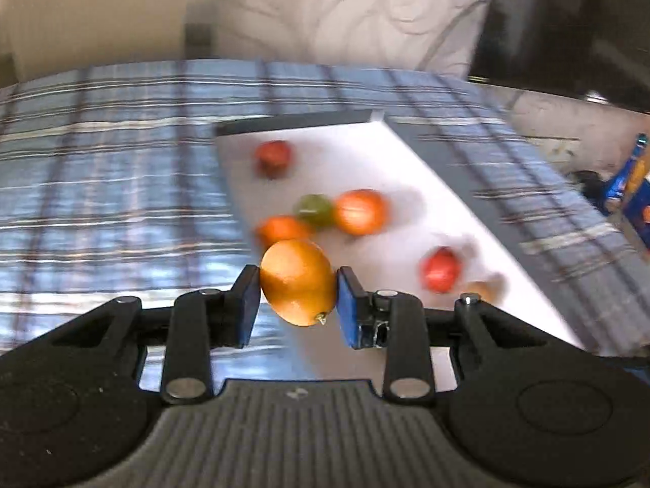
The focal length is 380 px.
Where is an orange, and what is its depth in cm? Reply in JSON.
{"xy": [298, 281], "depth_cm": 13.2}
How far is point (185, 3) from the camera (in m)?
0.49
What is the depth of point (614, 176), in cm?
94.5
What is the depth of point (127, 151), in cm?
34.3
